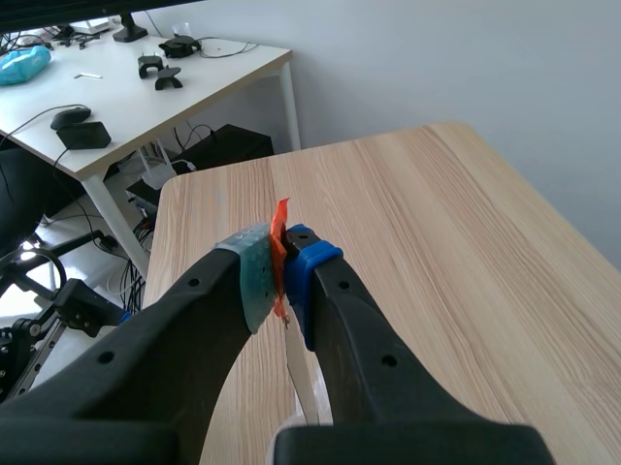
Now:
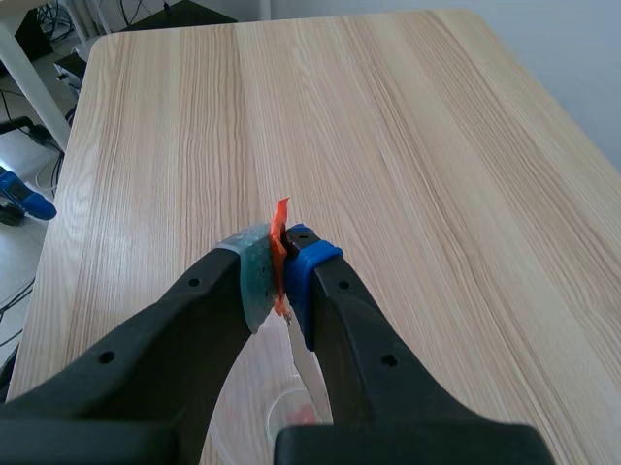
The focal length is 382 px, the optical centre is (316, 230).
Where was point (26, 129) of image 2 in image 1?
[98, 240]
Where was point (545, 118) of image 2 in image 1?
[533, 212]
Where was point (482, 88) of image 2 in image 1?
[475, 190]
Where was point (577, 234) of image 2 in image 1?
[567, 316]
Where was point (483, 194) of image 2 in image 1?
[481, 286]
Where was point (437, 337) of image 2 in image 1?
hidden
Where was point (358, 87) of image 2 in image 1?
[370, 201]
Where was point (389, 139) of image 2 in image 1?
[398, 244]
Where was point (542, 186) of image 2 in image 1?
[533, 274]
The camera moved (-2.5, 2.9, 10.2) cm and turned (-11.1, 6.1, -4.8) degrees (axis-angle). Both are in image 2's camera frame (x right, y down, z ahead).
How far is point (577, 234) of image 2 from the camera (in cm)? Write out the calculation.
Same point in image 1: (567, 316)
Lens distortion: small
With the camera's turn undone = (567, 316) rotated by (11.1, -6.1, 4.8) degrees = (502, 255)
Parallax in x = 502 − 577 = -75 px
Pixels from centre = 502 − 316 = 186 px
Depth = (focal length × move right − pixels from centre × move ahead) / parallax = (382 × (-2.5) − 186 × 10.2) / (-75) = (-955 − 1897.2) / (-75) = -2852.2 / (-75) = 38.0 cm
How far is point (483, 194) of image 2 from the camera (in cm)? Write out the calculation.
Same point in image 1: (481, 286)
Lens distortion: small
With the camera's turn undone = (481, 286) rotated by (11.1, -6.1, 4.8) degrees = (431, 222)
Parallax in x = 431 − 483 = -52 px
Pixels from centre = 431 − 316 = 115 px
Depth = (focal length × move right − pixels from centre × move ahead) / parallax = (382 × (-2.5) − 115 × 10.2) / (-52) = (-955 − 1173) / (-52) = -2128 / (-52) = 40.9 cm
